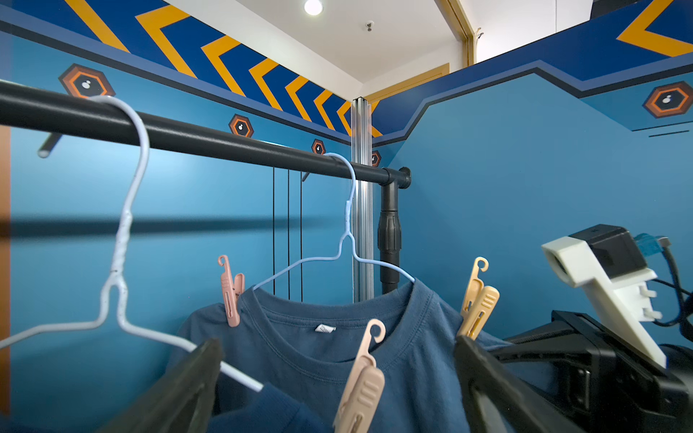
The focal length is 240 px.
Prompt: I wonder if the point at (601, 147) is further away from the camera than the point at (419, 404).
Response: yes

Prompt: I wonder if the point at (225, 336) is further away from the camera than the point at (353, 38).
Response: no

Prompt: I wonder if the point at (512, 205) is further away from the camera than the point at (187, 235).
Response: yes

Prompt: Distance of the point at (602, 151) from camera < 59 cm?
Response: yes

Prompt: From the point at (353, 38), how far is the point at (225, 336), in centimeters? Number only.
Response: 236.3

